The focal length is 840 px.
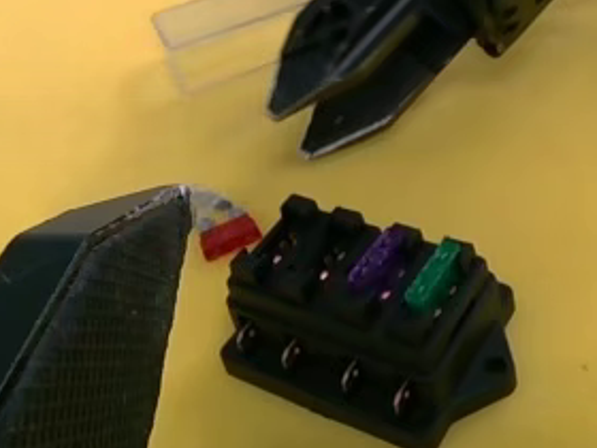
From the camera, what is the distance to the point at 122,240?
0.09 m

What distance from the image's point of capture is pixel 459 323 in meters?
0.20

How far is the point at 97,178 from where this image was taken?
0.32m

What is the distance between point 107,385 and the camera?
0.08 m

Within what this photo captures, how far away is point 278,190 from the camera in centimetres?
28.8

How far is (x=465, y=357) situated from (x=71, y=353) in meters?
0.14

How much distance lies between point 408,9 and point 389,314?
0.341ft

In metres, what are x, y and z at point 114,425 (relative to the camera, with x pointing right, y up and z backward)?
(-0.017, -0.018, -0.082)

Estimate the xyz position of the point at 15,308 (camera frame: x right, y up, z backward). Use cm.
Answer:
(-2.3, -0.7, -7.2)

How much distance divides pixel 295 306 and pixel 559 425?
70 mm

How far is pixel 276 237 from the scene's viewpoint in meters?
0.23

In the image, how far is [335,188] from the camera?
0.28m

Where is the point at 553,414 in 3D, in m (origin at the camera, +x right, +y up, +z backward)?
(0.062, -0.046, -0.202)

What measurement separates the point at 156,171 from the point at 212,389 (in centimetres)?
10.5

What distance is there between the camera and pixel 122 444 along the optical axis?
0.277 feet

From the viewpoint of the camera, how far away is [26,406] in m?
0.07

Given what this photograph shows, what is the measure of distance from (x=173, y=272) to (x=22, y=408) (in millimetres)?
40

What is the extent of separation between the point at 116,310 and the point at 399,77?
21.7cm
